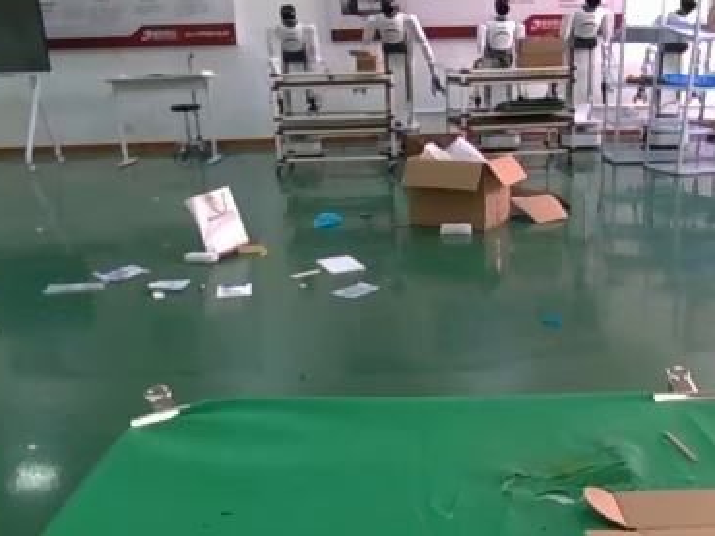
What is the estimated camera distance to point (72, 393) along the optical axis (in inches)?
98.64

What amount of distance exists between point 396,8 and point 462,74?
75.5 centimetres

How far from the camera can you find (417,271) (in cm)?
361.1

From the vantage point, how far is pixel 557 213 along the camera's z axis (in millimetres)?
4295

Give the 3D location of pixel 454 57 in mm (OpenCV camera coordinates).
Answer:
(757, -1623, 5925)

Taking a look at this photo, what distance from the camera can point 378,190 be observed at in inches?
206.24

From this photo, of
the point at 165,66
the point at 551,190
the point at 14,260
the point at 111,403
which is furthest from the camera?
the point at 165,66

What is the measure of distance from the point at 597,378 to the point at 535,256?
4.414 ft

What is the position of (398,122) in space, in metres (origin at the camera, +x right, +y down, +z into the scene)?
(0.311, -1.063, 5.674)

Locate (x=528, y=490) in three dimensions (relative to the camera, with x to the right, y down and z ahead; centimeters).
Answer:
(14.4, 18.8, 62.0)

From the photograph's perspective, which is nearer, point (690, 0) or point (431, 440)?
point (431, 440)

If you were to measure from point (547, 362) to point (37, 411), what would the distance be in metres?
1.652

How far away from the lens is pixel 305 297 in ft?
11.023

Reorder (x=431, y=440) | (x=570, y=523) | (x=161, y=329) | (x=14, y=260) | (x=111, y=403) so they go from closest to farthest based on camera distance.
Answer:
(x=570, y=523) < (x=431, y=440) < (x=111, y=403) < (x=161, y=329) < (x=14, y=260)

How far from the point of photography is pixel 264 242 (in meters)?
4.193

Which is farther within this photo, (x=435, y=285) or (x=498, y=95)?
(x=498, y=95)

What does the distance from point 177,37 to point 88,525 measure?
19.231 feet

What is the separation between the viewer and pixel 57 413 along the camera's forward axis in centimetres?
237.7

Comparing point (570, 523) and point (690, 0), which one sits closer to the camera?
point (570, 523)

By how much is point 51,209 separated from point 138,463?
15.271ft

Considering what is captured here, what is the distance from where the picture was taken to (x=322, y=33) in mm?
5886

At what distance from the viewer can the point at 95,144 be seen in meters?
6.416

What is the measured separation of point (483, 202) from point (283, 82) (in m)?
1.961
